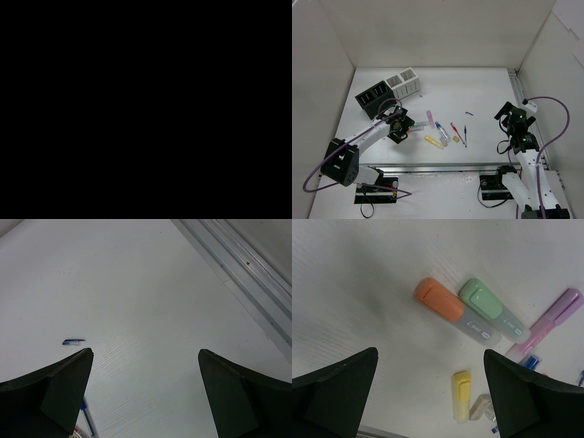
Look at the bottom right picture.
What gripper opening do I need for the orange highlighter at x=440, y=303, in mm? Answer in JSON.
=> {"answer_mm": 21}
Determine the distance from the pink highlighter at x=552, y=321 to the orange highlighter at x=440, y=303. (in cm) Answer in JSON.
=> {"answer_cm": 15.5}
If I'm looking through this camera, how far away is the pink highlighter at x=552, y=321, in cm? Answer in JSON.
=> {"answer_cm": 21.7}
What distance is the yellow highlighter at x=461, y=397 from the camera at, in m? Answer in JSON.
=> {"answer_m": 0.242}
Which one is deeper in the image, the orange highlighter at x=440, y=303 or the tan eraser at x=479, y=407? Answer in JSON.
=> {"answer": "tan eraser"}
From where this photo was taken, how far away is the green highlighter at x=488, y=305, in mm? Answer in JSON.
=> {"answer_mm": 174}
